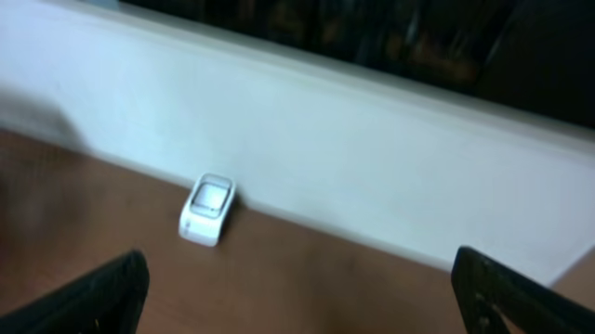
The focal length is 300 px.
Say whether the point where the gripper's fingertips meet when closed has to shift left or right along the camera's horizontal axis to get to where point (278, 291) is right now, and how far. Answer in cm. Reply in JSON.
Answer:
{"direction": "left", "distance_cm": 3.2}

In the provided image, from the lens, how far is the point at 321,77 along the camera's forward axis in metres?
0.562

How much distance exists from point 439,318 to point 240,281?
0.415m

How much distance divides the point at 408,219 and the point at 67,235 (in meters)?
0.724

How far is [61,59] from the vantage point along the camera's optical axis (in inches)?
26.60

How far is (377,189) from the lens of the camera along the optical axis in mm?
662

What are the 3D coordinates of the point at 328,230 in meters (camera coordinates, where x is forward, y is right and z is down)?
(0.753, 0.085, 0.162)

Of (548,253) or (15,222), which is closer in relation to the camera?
(15,222)

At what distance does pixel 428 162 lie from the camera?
0.602 meters

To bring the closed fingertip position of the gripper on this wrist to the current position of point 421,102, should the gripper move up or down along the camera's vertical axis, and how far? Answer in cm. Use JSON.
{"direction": "up", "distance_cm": 15.0}

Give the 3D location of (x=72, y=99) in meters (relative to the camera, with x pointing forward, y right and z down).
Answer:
(0.732, -0.543, -0.162)

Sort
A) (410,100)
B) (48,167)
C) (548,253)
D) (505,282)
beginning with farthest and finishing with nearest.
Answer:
(48,167) > (548,253) > (410,100) > (505,282)

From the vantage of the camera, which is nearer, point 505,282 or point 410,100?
point 505,282

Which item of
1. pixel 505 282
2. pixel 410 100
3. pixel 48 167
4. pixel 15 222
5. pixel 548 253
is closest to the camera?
pixel 505 282

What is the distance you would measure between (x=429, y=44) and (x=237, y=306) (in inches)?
25.65

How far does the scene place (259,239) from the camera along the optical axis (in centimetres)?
69.2

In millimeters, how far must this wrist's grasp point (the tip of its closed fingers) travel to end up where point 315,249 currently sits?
628

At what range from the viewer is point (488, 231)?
65.1 centimetres

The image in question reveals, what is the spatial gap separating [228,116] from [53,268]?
1.419 feet

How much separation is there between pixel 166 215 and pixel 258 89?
0.361 m

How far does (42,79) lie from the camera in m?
0.720

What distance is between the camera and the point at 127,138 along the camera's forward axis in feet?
2.483

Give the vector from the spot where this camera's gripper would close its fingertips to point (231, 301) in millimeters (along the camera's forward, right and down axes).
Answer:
(468, -119, 220)

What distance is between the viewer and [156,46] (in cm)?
60.4

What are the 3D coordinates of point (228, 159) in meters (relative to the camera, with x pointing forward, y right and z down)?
(0.714, -0.157, -0.016)

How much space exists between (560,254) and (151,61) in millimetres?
959

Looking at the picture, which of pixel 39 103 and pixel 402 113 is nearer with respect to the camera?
pixel 402 113
